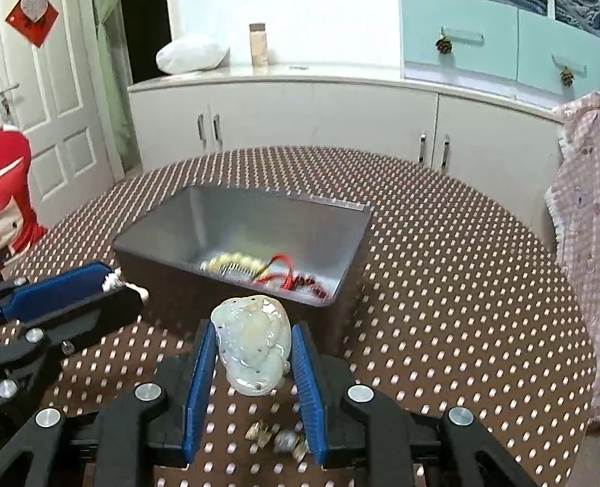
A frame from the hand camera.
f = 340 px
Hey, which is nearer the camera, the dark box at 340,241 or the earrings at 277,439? the earrings
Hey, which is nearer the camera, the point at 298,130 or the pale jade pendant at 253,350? the pale jade pendant at 253,350
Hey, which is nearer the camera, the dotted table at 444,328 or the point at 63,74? the dotted table at 444,328
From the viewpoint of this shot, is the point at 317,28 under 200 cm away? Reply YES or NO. YES
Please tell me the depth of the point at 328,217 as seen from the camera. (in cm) roughly 22.4 cm
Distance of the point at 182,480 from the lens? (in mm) roughly 128 mm
